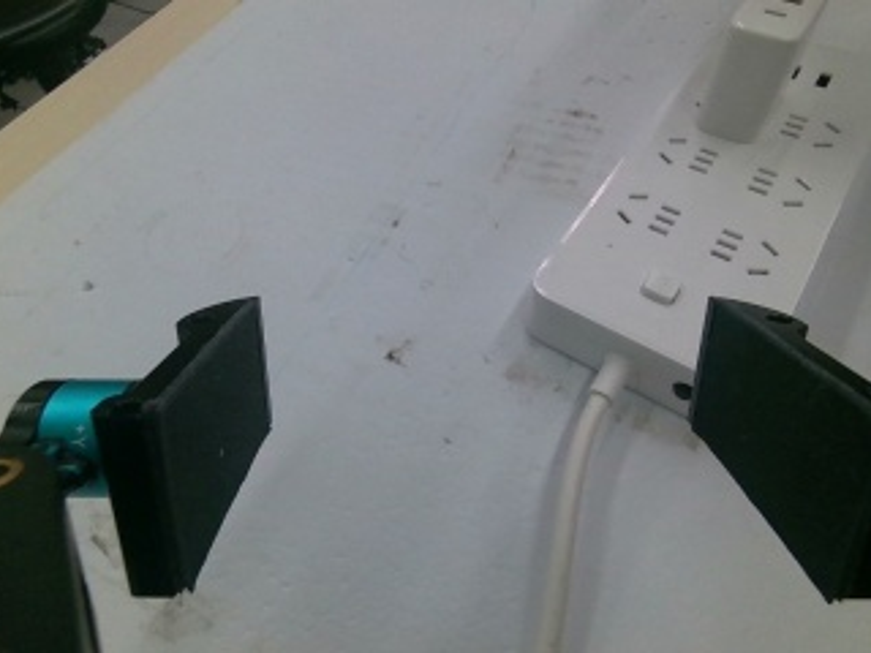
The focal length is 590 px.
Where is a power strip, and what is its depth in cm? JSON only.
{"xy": [709, 219], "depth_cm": 23.7}
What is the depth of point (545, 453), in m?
0.218
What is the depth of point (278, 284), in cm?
27.3
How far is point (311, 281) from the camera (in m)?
0.272
